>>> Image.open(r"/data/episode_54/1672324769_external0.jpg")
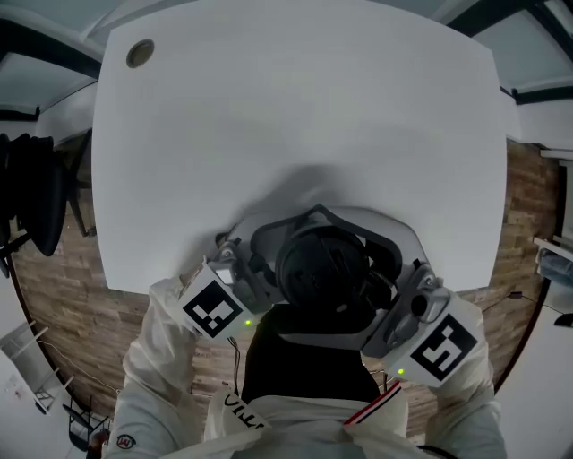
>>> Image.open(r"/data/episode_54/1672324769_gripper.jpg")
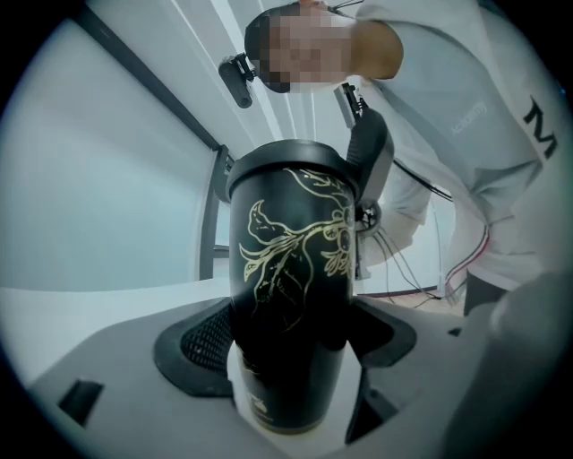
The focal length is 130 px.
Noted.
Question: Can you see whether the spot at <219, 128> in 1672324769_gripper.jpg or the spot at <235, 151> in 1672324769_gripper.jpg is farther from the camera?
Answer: The more distant is the spot at <235, 151> in 1672324769_gripper.jpg.

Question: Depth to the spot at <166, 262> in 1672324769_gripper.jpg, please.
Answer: About 25.2 inches.

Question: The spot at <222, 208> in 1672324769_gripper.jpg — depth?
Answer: It's roughly 46.7 inches from the lens.

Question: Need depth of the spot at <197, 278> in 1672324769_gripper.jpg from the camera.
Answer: Roughly 32.8 inches from the viewpoint.

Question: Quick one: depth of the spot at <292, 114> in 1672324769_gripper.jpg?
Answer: Depth: 38.8 inches.

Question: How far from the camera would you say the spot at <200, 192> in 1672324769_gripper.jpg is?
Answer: It's about 36.3 inches away.

